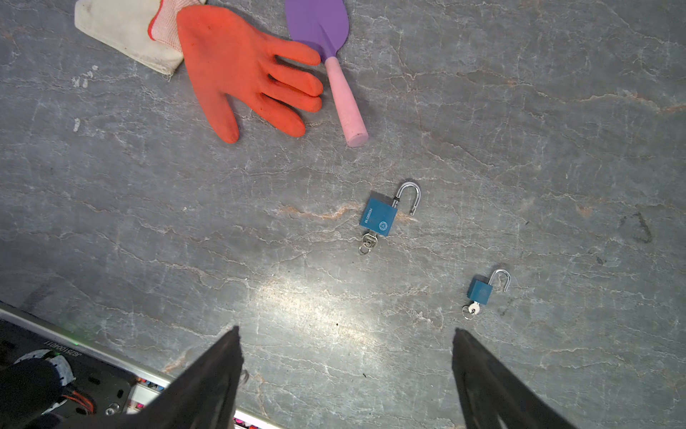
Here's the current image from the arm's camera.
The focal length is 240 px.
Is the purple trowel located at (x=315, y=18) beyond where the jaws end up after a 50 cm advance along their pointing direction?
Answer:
No
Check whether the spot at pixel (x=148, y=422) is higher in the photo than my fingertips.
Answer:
No.
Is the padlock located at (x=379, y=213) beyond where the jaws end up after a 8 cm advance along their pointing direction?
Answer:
Yes
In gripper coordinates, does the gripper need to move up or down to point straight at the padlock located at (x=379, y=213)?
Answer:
To aim directly at the padlock located at (x=379, y=213), the end effector must shift, in its own frame, down.
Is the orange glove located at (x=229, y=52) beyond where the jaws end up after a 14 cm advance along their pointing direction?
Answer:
Yes
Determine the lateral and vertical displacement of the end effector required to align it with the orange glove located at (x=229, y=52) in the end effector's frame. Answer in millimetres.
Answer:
Aligning the claw with the orange glove located at (x=229, y=52) in the gripper's frame takes 129 mm to the left and 111 mm up.
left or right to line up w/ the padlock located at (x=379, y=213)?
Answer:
Relative to my fingers, the padlock located at (x=379, y=213) is on my right.
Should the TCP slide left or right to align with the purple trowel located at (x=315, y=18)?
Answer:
Aligning the TCP with the purple trowel located at (x=315, y=18) requires a shift to the left.
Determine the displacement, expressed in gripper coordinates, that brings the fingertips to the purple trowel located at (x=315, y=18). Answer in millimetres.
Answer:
The hand-frame displacement from the fingertips to the purple trowel located at (x=315, y=18) is 33 mm to the left, 146 mm up and 290 mm forward.
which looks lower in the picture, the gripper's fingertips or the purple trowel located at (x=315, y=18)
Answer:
The gripper's fingertips are lower in the picture.
